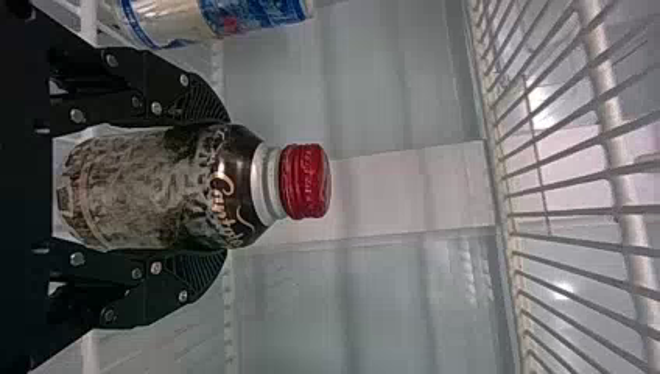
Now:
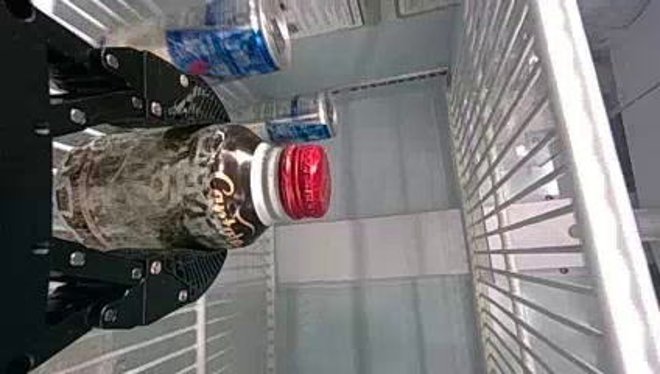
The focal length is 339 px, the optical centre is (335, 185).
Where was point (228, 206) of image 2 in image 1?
moved
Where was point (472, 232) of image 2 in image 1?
[502, 170]
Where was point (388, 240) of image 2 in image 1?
[384, 184]
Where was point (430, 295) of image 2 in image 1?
[440, 256]
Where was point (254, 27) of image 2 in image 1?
out of view
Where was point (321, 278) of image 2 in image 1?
[293, 237]
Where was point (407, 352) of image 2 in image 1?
[409, 331]
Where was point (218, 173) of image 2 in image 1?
moved
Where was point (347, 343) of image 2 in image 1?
[331, 322]
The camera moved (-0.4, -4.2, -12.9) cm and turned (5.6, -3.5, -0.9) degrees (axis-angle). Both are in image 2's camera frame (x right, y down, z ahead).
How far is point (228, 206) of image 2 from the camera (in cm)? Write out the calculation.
In image 1: it moved, so can't triangulate
Depth ≈ 13.1 cm
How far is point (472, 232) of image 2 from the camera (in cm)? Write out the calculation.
In image 1: (502, 170)
Lens distortion: small
Without the rotation = (502, 170) rotated by (-5.6, 3.5, 0.9) degrees = (529, 206)
Disparity in x = 529 − 472 = 57 px
Pixels from centre = 529 − 335 = 194 px
Depth = (focal length × move right − pixels from centre × move ahead) ÷ disparity = (339 × (-0.4) − 194 × (-12.9)) ÷ 57 = (-135.6 − (-2502.6)) ÷ 57 = 2367 ÷ 57 = 41.5 cm
